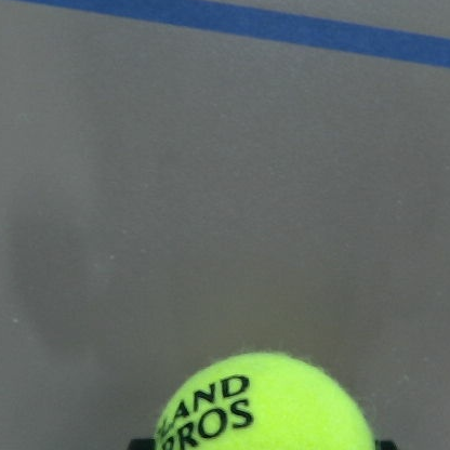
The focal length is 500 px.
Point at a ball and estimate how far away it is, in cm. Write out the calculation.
Pixel: (253, 400)
Edge pixels: (169, 401), (353, 401)
Span in pixels = 353 - 169 = 184 px
Physical span: about 5.3 cm
Distance = focal length * physical span / span in pixels = 500 * 5.3 / 184 = 14.4 cm
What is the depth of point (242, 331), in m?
0.181
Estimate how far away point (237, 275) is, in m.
0.181
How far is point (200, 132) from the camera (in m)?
0.178
